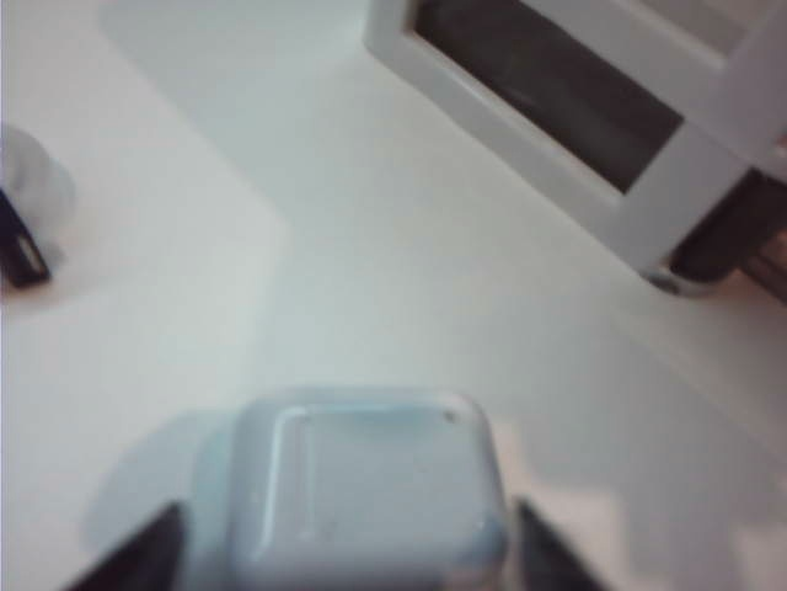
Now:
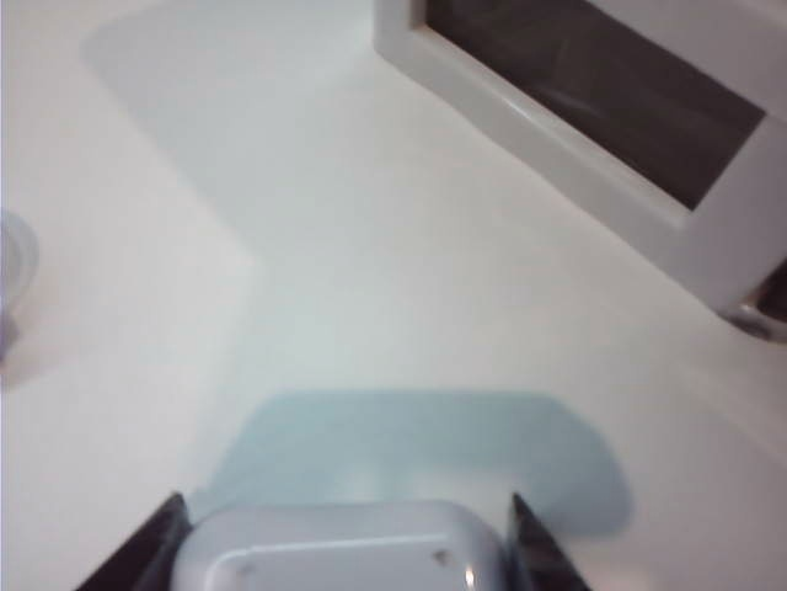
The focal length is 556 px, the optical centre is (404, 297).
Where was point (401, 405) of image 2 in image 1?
[401, 330]
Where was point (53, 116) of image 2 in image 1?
[78, 75]
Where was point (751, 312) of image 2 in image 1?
[666, 272]
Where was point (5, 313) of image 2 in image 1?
[49, 238]
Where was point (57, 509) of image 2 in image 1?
[113, 397]
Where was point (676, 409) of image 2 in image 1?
[611, 342]
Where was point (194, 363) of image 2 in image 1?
[226, 289]
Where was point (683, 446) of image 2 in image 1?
[616, 368]
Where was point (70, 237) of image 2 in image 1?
[105, 179]
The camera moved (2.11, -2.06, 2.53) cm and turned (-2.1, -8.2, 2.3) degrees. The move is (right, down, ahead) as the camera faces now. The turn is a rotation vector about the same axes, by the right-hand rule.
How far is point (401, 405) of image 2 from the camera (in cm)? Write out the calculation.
Same point in image 1: (401, 330)
Lens distortion: small
With the camera's turn undone = (401, 330) rotated by (2.1, 8.2, -2.3) degrees = (482, 308)
Parallax in y = 308 - 405 = -97 px
Pixels from centre = 308 - 297 = 11 px
Depth = (focal length * move down - pixels from centre * move ahead) / parallax = (556 * (-2.06) - 11 * 2.53) / (-97) = (-1145.36 - 27.83) / (-97) = -1173.19 / (-97) = 12.1 cm
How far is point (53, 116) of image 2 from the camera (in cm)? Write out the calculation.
Same point in image 1: (78, 75)
Lens distortion: small
With the camera's turn undone = (78, 75) rotated by (2.1, 8.2, -2.3) degrees = (165, 79)
Parallax in x = 165 - 53 = 112 px
Pixels from centre = 165 - 404 = -239 px
Depth = (focal length * move right - pixels from centre * move ahead) / parallax = (556 * 2.11 - (-239) * 2.53) / 112 = (1173.16 - (-604.67)) / 112 = 1777.83 / 112 = 15.9 cm
